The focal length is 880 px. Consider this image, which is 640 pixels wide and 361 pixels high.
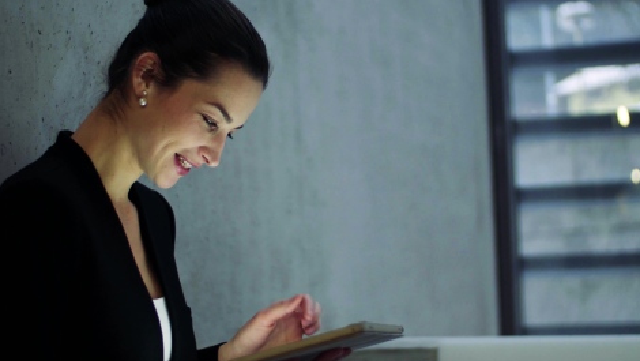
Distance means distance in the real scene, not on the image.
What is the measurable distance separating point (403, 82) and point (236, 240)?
136 cm

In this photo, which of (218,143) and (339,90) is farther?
(339,90)

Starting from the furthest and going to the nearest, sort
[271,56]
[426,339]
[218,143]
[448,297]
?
[448,297] > [271,56] > [426,339] > [218,143]

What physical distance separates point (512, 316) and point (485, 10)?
146 centimetres

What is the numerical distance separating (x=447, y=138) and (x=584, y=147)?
2.62ft

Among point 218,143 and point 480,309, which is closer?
point 218,143

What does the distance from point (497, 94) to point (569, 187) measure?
1.80 feet

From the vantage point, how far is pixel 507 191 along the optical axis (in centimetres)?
416

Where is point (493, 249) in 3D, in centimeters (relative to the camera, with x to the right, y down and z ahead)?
(81, 32, 414)

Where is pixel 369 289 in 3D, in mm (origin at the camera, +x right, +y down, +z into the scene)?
(158, 348, 2818)

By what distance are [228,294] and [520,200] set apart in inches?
93.8

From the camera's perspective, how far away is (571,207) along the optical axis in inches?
160

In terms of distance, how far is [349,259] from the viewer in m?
2.68

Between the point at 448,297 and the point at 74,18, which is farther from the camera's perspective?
the point at 448,297

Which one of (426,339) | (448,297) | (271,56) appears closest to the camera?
(426,339)

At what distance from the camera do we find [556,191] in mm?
4110

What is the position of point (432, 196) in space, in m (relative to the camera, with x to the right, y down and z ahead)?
(0.44, 0.06, 3.46)

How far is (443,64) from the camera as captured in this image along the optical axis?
369 centimetres

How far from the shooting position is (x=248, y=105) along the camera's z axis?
1.42 metres

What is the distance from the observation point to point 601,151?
13.3ft

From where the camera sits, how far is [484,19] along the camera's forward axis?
167 inches

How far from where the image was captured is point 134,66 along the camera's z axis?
4.47 ft

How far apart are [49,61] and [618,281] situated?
3.15m
